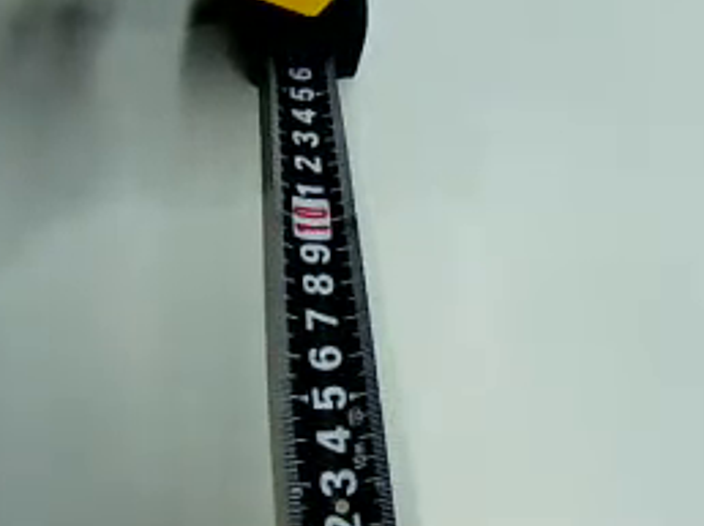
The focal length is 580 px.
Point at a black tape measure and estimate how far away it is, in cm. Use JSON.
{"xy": [331, 461], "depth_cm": 12.0}
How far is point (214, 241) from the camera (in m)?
0.164
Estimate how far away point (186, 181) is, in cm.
17.3
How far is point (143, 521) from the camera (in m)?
0.132
